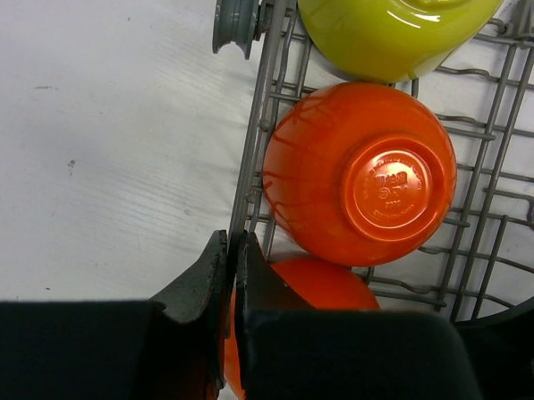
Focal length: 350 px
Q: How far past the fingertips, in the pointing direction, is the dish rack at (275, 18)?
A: 4.5 centimetres along the approach axis.
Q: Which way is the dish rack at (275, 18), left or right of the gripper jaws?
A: Right for the dish rack at (275, 18).
